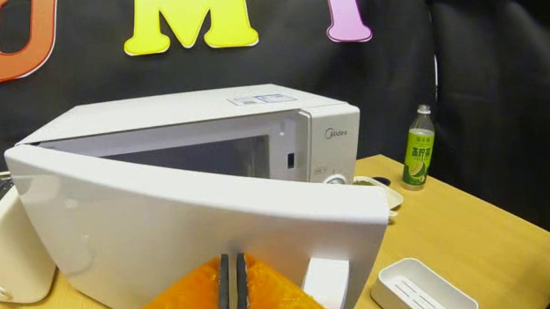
<question>What's nearer the camera in this picture, the spot at (378,130) or the microwave door near (197,239)? Reply in plain English.</question>
<answer>The microwave door near (197,239) is the nearer one.</answer>
<question>What's nearer the camera in this picture, the spot at (26,38) or the spot at (243,233)? Reply in plain English.</question>
<answer>The spot at (243,233) is the nearer one.</answer>
<question>What's nearer the camera in this picture, the spot at (409,197) or the spot at (290,13)? Reply in plain English.</question>
<answer>The spot at (409,197) is the nearer one.</answer>
<question>What's nearer the camera in this picture, the spot at (42,54) or the spot at (204,110)? Reply in plain English.</question>
<answer>The spot at (204,110) is the nearer one.</answer>
<question>Find the real distance, not the image one, between the microwave door near (197,239) and the spot at (26,38). Reply in plain English.</question>
<answer>It's about 691 millimetres.</answer>
